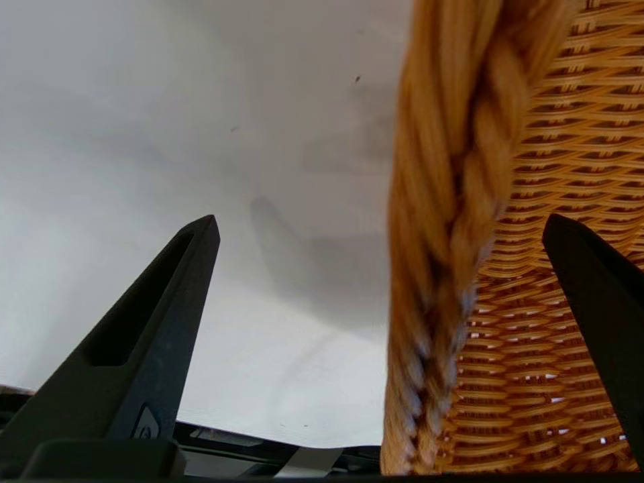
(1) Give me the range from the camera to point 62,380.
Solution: 7.3 cm
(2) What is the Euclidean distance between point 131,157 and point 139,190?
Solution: 1.3 cm
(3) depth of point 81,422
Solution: 6.5 cm
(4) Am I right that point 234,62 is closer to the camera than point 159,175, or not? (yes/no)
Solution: yes
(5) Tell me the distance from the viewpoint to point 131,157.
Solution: 14.9 cm
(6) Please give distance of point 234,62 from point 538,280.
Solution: 16.0 cm
